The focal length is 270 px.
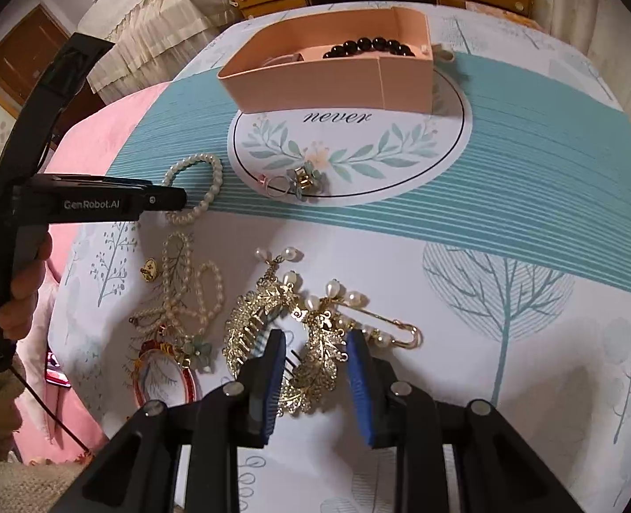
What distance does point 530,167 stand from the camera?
0.134 m

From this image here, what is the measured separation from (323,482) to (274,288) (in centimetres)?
11.3

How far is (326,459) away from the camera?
11.1cm

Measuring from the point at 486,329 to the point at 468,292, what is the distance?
0.070ft

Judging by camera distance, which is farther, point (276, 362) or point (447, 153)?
point (447, 153)

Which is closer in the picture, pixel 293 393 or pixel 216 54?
pixel 293 393

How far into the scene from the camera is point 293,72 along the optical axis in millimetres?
167

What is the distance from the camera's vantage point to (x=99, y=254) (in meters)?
0.223

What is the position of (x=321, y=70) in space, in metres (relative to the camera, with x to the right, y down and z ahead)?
(0.004, -0.134, 0.161)

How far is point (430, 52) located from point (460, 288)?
0.150 metres

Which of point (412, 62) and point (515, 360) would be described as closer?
point (515, 360)

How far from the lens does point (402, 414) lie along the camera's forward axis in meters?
0.068

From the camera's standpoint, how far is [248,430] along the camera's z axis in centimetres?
6.5

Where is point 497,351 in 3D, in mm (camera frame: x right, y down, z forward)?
(92, 47, 108)

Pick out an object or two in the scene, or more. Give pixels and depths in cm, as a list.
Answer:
- gold leaf hair comb (315, 360): 12.8 cm
- pearl pin (396, 334): 12.6 cm

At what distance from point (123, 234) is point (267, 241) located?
0.169m

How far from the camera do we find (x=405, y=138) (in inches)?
6.55

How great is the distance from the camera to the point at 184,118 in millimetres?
260
